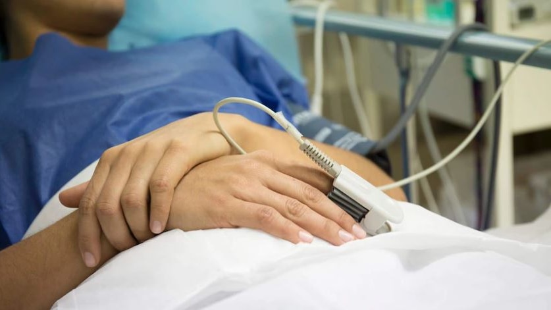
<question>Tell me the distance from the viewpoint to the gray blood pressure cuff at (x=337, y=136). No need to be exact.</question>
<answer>114 cm</answer>
